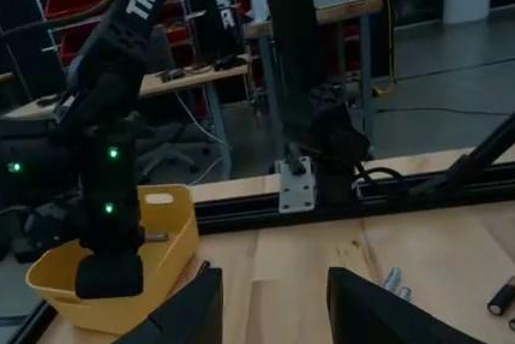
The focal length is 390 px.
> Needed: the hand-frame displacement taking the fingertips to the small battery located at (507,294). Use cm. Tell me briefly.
The fingertips need to go 23.6 centimetres right, 13.0 centimetres down and 21.1 centimetres forward.
